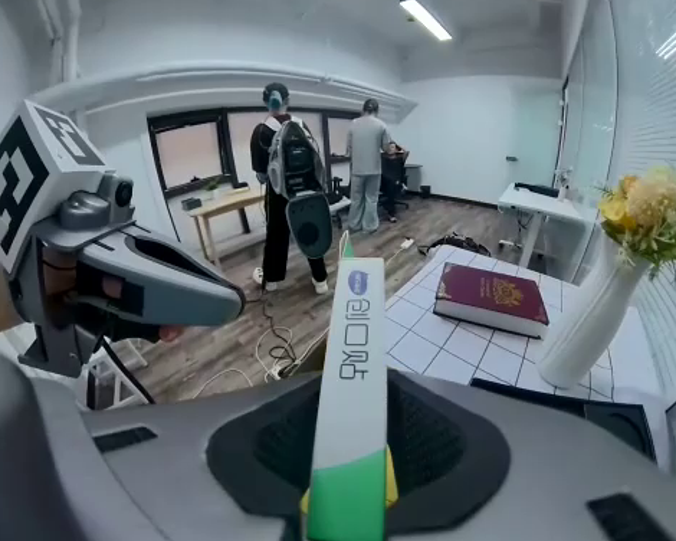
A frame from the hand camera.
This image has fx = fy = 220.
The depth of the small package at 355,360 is 8.1 cm.
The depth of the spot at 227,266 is 243.0 cm.
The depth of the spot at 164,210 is 208.9 cm.
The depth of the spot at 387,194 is 318.9 cm.
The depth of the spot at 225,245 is 278.8 cm.
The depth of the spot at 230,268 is 240.5 cm.
